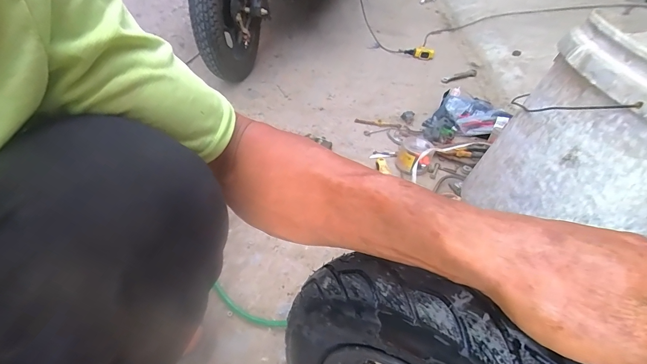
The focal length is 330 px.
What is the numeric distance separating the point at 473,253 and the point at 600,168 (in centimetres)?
39.9

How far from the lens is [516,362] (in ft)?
0.572

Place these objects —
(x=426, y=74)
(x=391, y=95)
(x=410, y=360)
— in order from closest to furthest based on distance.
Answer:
(x=410, y=360) < (x=391, y=95) < (x=426, y=74)

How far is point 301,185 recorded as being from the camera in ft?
0.834

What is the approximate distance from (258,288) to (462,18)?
6.835ft

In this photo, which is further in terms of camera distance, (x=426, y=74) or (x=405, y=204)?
(x=426, y=74)

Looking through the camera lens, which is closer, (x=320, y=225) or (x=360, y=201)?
(x=360, y=201)

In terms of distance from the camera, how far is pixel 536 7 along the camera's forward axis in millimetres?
2004

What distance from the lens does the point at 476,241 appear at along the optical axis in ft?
0.570

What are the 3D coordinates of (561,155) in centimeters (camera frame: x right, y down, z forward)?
(34.6, -3.9, 47.5)

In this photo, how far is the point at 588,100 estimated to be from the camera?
43.7 cm

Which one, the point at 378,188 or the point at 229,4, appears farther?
the point at 229,4

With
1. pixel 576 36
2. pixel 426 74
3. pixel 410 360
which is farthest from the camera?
pixel 426 74

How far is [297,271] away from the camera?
1.983 feet

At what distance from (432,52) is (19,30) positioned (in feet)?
5.128

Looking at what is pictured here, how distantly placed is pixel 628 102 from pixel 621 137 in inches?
1.82

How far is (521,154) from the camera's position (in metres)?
0.536

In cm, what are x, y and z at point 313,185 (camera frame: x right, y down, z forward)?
(-0.7, 0.3, 24.9)

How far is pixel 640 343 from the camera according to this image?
5.32 inches

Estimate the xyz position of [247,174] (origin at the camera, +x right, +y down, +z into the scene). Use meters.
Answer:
(-0.064, -0.006, 0.278)

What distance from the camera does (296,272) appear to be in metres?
0.603

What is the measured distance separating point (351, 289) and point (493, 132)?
873mm

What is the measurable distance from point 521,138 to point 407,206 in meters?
0.445
